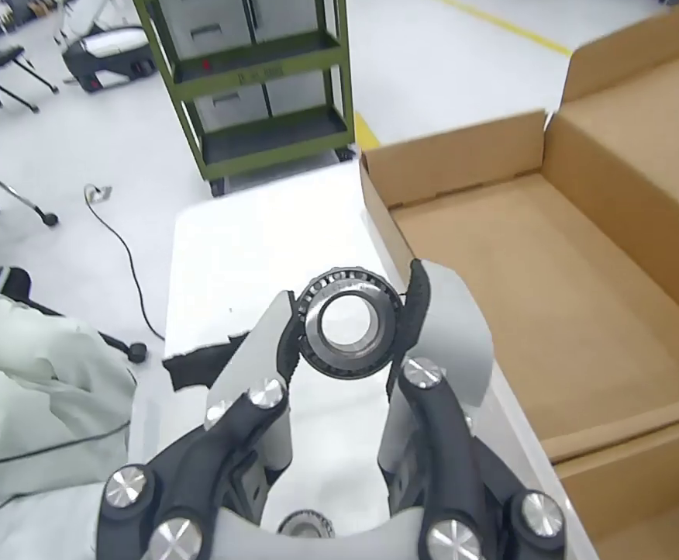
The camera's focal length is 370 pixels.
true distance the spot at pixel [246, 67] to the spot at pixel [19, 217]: 135 cm
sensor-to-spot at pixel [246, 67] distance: 128 cm
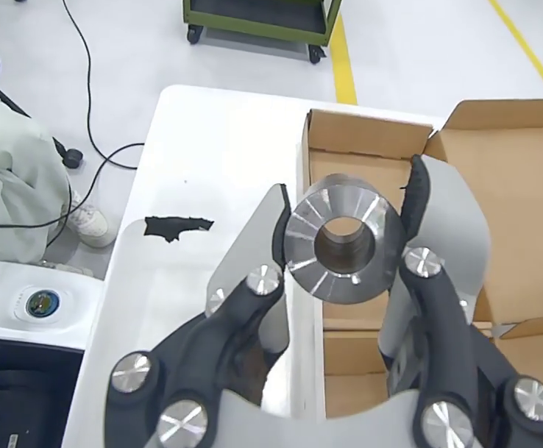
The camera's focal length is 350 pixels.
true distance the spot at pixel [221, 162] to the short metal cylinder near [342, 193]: 45 cm
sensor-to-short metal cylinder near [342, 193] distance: 11 cm
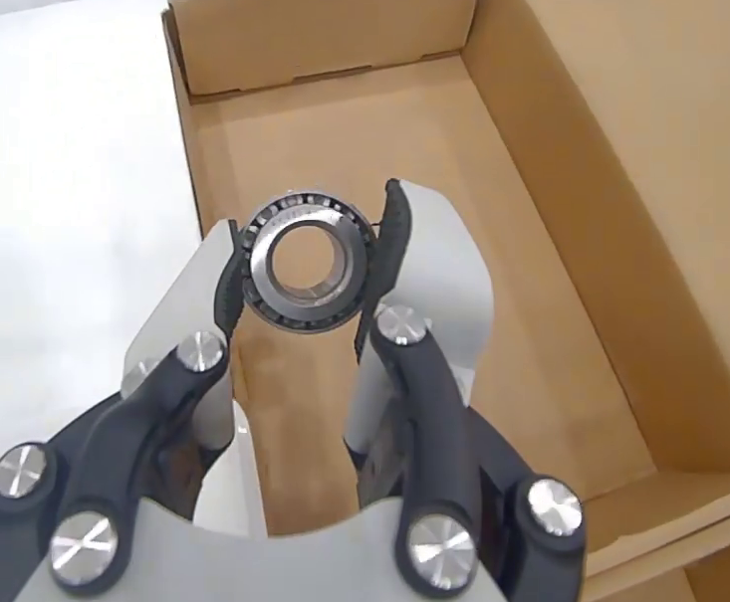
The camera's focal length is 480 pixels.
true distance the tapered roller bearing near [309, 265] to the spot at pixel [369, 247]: 15 cm
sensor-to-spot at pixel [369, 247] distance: 12 cm
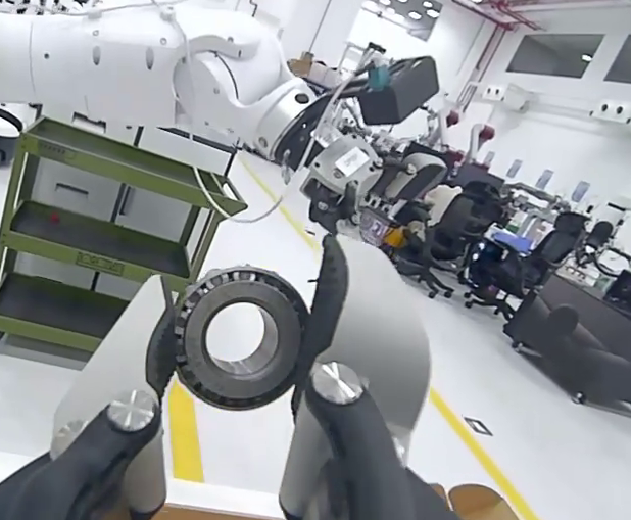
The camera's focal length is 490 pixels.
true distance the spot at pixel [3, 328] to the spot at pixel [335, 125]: 149 cm
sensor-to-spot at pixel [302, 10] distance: 428 cm
